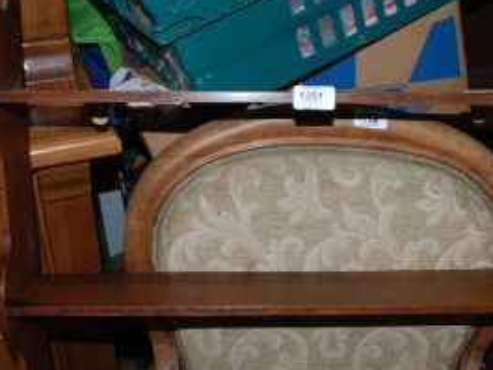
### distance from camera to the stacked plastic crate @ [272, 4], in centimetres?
102.3 cm

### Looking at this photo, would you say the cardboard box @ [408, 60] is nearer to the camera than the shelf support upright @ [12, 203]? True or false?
false

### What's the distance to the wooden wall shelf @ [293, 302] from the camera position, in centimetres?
95.7 cm

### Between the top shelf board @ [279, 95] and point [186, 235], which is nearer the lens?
the top shelf board @ [279, 95]

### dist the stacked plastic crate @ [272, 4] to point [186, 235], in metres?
0.309 m

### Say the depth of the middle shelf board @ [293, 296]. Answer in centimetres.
97.2 cm

